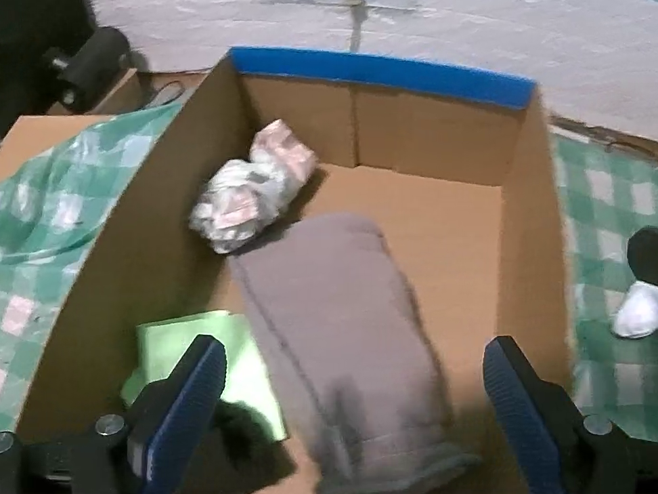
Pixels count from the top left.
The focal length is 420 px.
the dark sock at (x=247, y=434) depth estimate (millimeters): 217
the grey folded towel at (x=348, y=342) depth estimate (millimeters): 226
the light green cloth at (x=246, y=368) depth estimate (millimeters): 249
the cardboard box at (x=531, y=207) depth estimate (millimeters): 235
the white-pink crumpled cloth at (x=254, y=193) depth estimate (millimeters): 272
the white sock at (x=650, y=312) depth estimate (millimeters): 243
